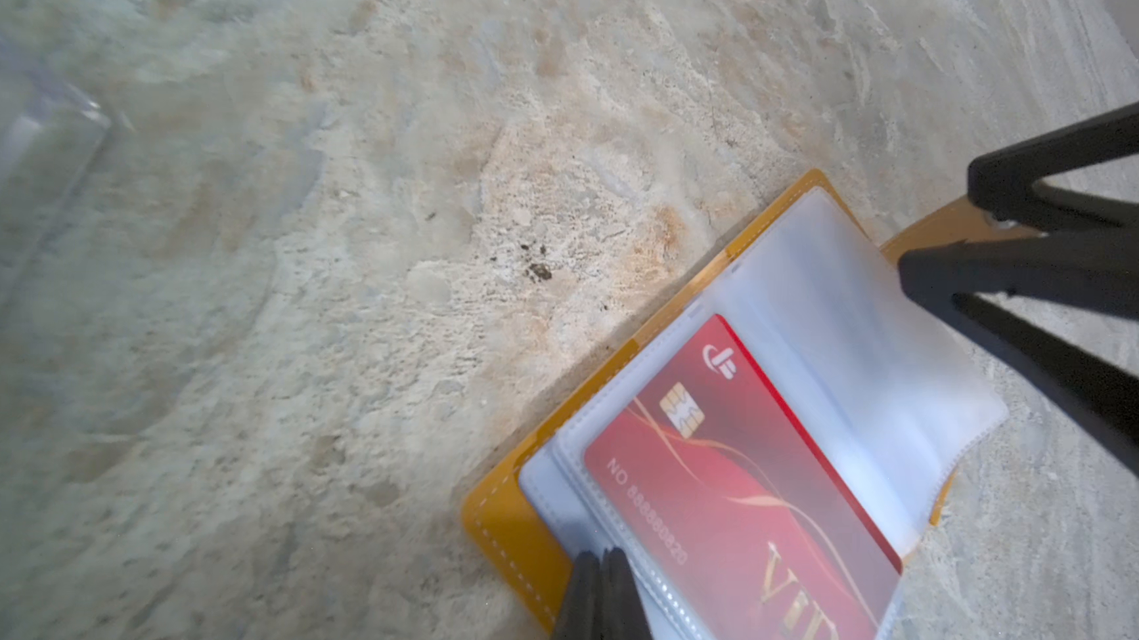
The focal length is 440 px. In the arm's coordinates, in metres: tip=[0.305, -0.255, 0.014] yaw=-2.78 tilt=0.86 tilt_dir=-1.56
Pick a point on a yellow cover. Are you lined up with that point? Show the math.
Yellow cover: at (510, 536)
Where the gripper would land, going straight down: (579, 568)
Offset right in the picture ≈ -0.017 m
Offset up in the picture ≈ 0.008 m
Picture right, in the arm's axes = (cos(yaw), sin(yaw)) = (cos(-2.78), sin(-2.78)) = (-0.935, -0.354)
Picture up, in the arm's axes = (-sin(yaw), cos(yaw)) = (0.354, -0.935)
Move = offset right * picture right + offset up * picture up = -0.017 * (-0.935, -0.354) + 0.008 * (0.354, -0.935) = (0.019, -0.001) m
Goal = tip + move = (0.305, -0.255) + (0.019, -0.001) = (0.324, -0.256) m
Distance to move = sqrt(0.019^2 + (-0.001)^2) = 0.019 m
Lined up (within 0.02 m)? 0.019 < 0.02, so yes
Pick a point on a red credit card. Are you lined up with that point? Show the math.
Red credit card: at (728, 482)
Where the gripper would land, going straight down: (579, 568)
Offset right in the picture ≈ 0.035 m
Offset up in the picture ≈ 0.018 m
Picture right, in the arm's axes = (cos(yaw), sin(yaw)) = (cos(-2.78), sin(-2.78)) = (-0.935, -0.354)
Picture up, in the arm's axes = (-sin(yaw), cos(yaw)) = (0.354, -0.935)
Move = offset right * picture right + offset up * picture up = 0.035 * (-0.935, -0.354) + 0.018 * (0.354, -0.935) = (-0.026, -0.029) m
Goal = tip + move = (0.305, -0.255) + (-0.026, -0.029) = (0.279, -0.284) m
Distance to move = sqrt((-0.026)^2 + (-0.029)^2) = 0.039 m
Lined up (within 0.02 m)? 0.039 >= 0.02, so no
